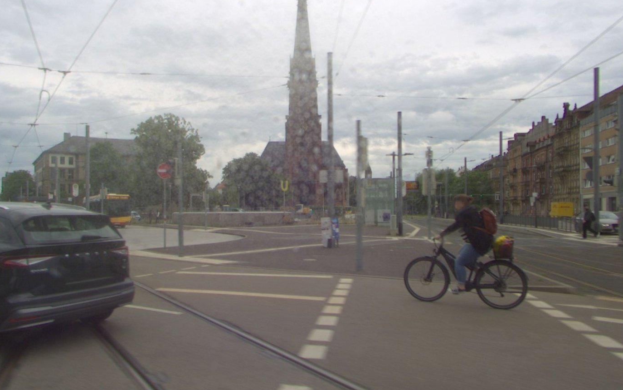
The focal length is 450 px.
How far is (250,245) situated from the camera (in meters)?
19.8

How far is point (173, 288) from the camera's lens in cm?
866

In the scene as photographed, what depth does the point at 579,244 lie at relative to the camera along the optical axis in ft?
73.5

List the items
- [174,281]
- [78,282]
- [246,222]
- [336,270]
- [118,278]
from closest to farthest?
1. [78,282]
2. [118,278]
3. [174,281]
4. [336,270]
5. [246,222]

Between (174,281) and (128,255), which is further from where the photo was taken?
(174,281)

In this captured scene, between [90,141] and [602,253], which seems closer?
[602,253]

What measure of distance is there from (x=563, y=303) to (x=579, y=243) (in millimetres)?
18177

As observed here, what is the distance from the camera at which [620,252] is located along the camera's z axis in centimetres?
1812

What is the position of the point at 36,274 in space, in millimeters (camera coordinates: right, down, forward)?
(-2743, 762, 4239)

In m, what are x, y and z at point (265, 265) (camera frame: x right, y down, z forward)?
(-1.32, 1.90, 12.47)

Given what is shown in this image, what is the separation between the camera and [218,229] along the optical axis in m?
38.5

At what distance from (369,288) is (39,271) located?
19.8 feet

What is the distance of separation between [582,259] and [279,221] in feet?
107

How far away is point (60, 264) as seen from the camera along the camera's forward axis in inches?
174

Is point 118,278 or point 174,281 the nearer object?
point 118,278

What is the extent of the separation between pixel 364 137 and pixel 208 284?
17.2ft

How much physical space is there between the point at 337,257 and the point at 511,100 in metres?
8.78

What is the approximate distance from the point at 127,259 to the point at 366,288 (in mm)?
5053

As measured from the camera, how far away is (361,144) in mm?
11290

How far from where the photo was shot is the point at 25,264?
4.26 metres

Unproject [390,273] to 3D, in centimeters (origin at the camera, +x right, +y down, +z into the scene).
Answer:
(190, 184, 1096)

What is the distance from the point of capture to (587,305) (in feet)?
24.8

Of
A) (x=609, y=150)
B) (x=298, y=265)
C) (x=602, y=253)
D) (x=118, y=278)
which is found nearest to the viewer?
(x=118, y=278)
